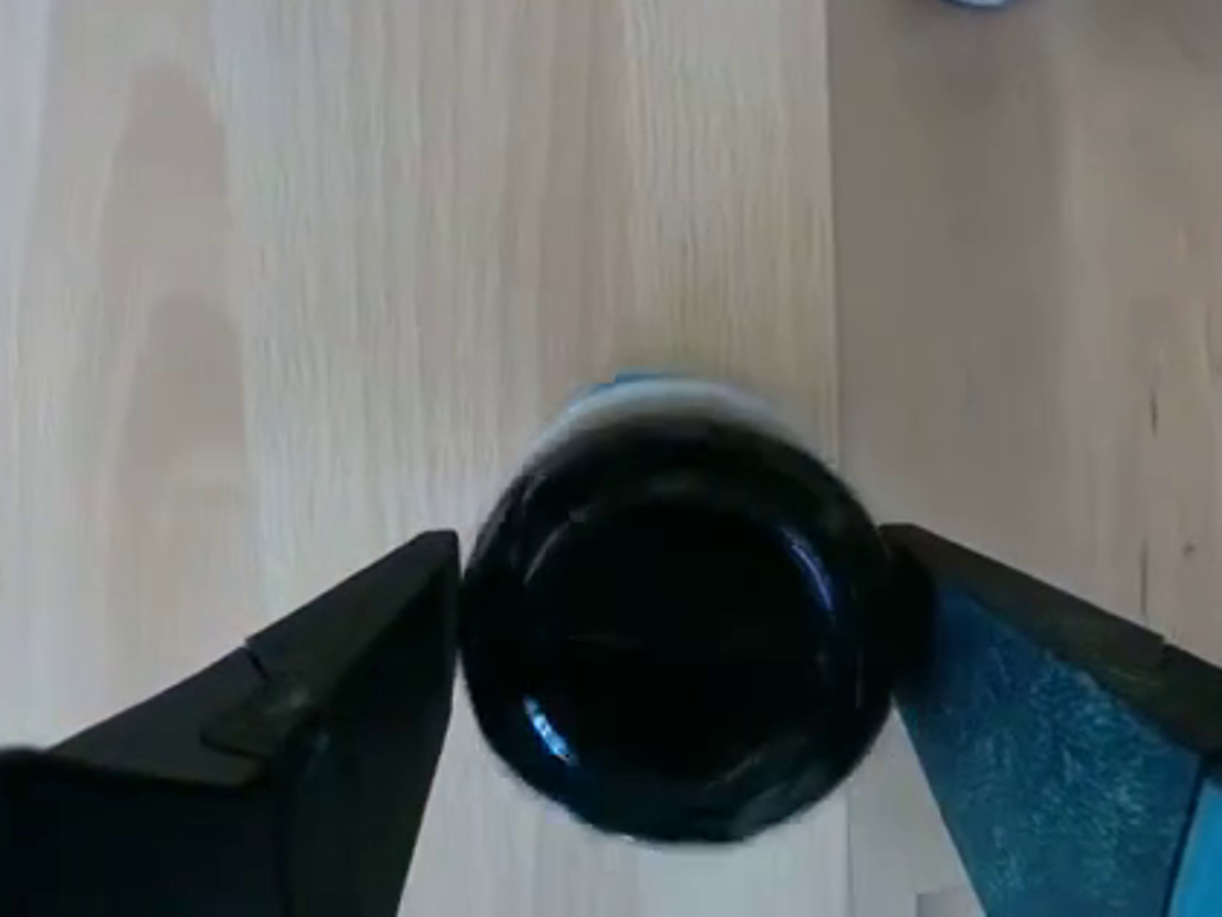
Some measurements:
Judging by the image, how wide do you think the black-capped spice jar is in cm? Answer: about 4.4 centimetres
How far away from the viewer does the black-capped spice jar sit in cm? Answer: about 9.0 centimetres
